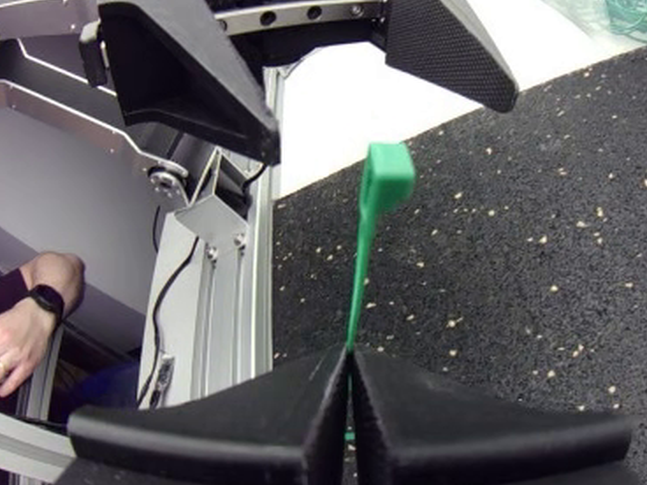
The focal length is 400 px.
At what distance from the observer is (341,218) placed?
15.00 inches

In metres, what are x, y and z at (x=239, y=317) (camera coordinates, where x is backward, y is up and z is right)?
(-0.355, -0.068, -0.077)

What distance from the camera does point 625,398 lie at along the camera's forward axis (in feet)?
0.577

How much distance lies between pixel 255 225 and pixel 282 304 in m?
0.091

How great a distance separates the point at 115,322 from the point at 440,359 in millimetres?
1442

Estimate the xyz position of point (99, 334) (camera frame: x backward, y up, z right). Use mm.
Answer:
(-1405, -365, -911)

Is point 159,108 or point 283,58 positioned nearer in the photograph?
point 159,108

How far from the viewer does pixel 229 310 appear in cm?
36.7

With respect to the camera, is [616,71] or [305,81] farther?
[305,81]

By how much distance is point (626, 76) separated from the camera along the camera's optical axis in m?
0.278

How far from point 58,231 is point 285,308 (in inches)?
46.69

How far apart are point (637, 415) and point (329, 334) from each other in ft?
0.783

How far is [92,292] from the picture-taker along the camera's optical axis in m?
1.244

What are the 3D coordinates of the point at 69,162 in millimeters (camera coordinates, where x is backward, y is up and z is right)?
(-1236, 293, -938)

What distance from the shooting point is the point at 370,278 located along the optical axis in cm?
32.8

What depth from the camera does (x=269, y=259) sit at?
40.3 cm

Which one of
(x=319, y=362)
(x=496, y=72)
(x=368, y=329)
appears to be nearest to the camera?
(x=319, y=362)

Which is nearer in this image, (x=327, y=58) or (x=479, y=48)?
(x=479, y=48)

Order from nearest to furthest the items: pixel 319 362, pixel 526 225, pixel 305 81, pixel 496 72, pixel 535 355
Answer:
pixel 319 362, pixel 496 72, pixel 535 355, pixel 526 225, pixel 305 81

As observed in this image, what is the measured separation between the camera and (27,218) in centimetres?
105.4

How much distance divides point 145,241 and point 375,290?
1.361 metres

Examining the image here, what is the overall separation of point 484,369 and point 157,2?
263mm

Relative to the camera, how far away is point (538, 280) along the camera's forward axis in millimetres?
248
